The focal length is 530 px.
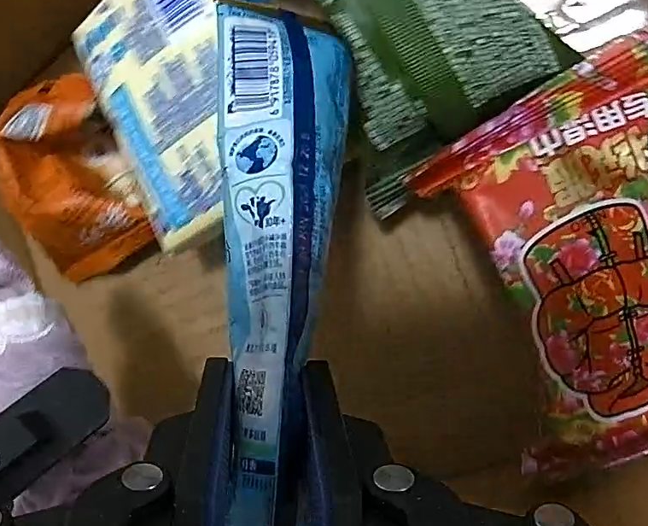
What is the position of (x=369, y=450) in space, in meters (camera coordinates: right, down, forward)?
(0.009, 0.034, 0.091)

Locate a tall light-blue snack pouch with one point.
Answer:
(278, 173)

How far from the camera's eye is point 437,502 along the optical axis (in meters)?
0.075

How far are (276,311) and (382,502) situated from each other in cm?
4.4

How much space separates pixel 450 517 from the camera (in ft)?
0.235

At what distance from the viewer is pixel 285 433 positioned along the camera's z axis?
105 mm

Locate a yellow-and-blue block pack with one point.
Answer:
(167,88)

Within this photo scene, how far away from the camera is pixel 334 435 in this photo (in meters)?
0.091

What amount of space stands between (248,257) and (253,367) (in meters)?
0.022

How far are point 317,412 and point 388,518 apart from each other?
0.089 feet

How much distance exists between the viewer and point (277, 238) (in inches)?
4.10

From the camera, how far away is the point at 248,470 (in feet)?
0.340

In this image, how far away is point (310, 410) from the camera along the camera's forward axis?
0.099 m

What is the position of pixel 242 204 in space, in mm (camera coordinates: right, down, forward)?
(-16, -12, 104)

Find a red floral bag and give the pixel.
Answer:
(603,276)

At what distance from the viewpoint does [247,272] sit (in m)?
0.104
